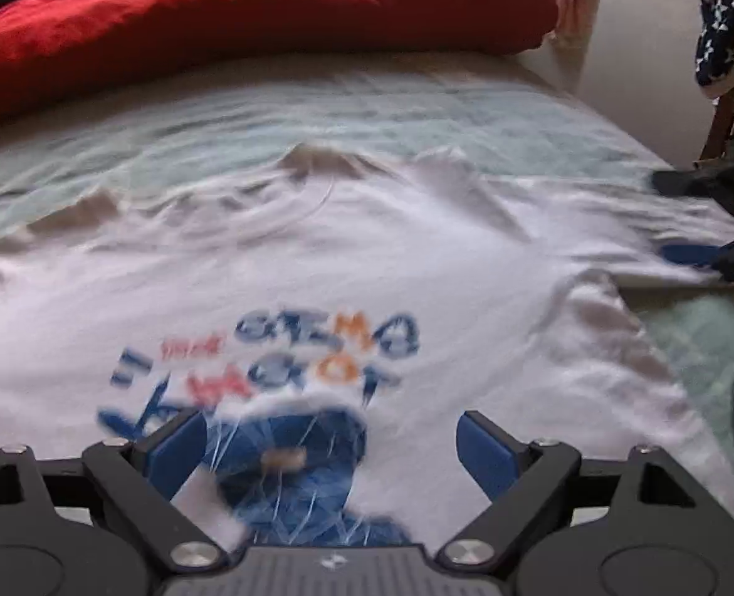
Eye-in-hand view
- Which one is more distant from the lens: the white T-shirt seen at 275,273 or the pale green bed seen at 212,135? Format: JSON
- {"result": "pale green bed"}
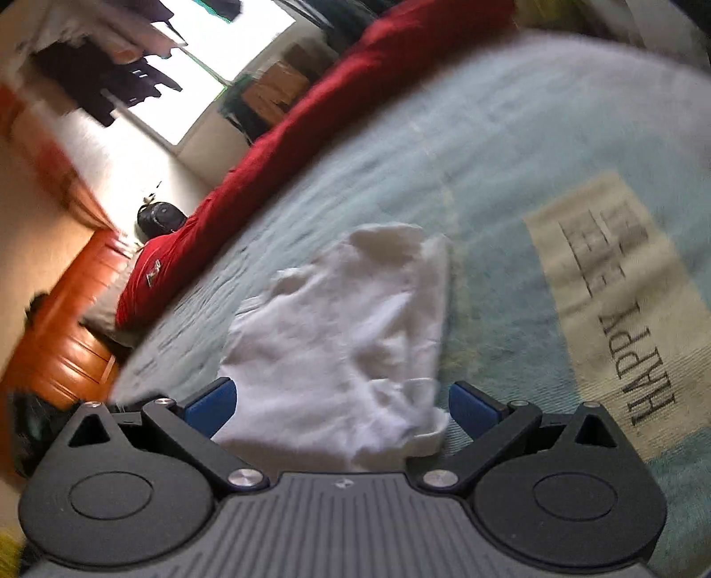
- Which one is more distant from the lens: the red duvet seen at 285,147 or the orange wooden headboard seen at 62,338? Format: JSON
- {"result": "orange wooden headboard"}
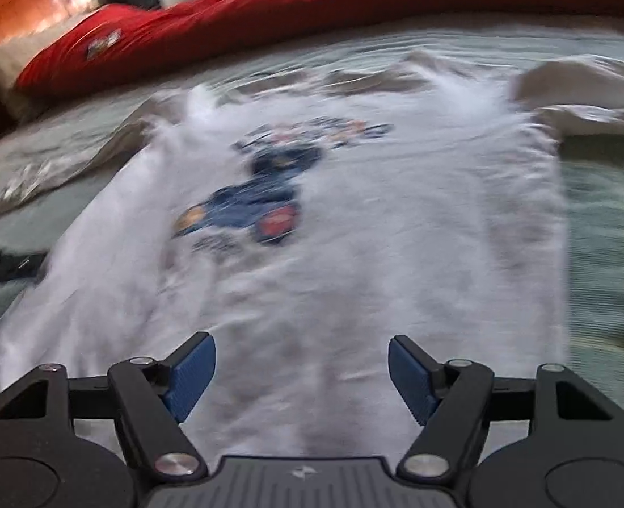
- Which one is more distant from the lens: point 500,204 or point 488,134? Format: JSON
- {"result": "point 488,134"}
